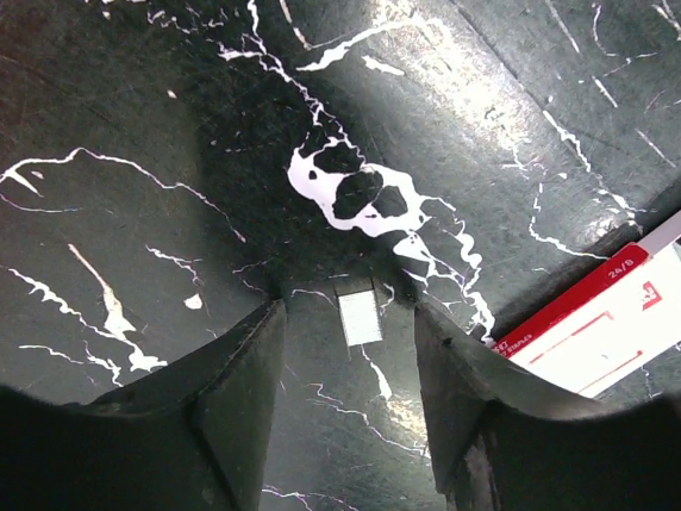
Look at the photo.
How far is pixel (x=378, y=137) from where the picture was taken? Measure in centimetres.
12.7
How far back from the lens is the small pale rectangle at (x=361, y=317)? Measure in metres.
0.155
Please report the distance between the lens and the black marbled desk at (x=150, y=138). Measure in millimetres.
124
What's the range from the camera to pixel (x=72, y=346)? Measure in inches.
6.1
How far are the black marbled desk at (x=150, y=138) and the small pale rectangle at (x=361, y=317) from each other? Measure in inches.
3.3
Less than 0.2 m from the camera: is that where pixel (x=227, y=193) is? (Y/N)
Y
